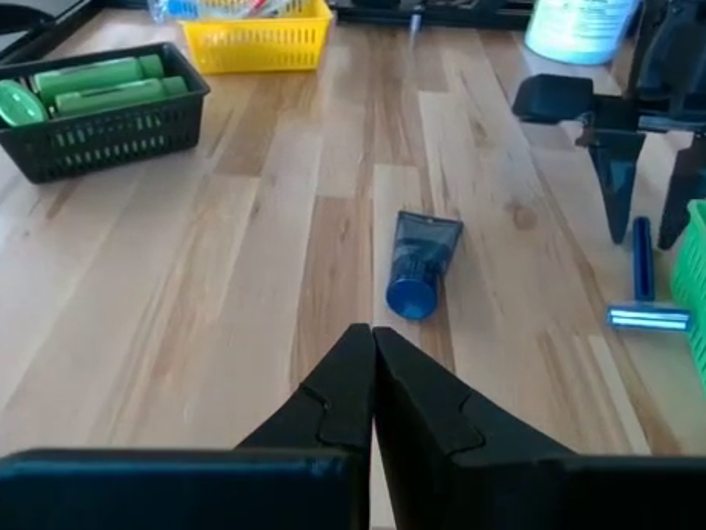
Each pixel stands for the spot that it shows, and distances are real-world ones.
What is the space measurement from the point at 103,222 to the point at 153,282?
7.5 cm

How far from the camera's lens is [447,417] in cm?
6.6

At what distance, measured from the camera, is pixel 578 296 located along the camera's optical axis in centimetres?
31.1

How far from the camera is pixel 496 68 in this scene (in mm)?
570

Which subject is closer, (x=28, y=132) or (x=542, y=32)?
(x=28, y=132)

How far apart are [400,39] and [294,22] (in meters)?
0.18

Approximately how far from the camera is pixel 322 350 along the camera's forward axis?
0.879 ft

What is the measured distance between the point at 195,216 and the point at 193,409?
15.4cm

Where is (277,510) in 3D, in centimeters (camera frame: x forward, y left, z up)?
(3.5, 0.5, -1.8)

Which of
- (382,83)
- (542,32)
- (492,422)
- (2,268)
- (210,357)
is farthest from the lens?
(542,32)

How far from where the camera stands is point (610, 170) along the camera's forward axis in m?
0.33

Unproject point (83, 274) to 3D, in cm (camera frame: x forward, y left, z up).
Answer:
(29.5, 16.6, -0.6)

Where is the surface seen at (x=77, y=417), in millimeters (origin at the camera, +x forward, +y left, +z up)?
(228, 132, -73)

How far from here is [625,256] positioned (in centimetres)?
34.3

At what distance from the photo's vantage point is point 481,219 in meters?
0.36

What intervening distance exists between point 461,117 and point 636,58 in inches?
6.81

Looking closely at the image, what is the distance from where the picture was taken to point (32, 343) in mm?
256

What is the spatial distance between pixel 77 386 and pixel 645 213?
0.40 metres

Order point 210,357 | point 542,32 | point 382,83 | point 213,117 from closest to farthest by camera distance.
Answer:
1. point 210,357
2. point 213,117
3. point 382,83
4. point 542,32

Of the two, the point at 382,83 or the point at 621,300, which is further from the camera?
the point at 382,83

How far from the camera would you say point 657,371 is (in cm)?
27.4

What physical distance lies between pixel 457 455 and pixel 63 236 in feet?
1.10

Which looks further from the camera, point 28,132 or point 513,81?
point 513,81
